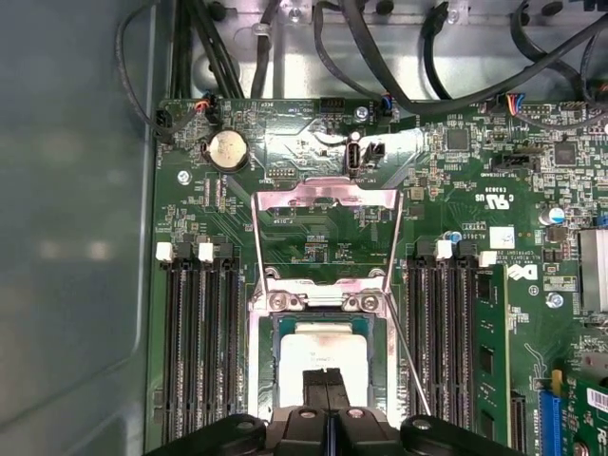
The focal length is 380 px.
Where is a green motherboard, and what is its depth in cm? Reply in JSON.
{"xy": [307, 213], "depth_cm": 19.9}
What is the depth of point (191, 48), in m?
0.225
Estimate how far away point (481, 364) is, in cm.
18.0
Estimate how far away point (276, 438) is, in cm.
10.1
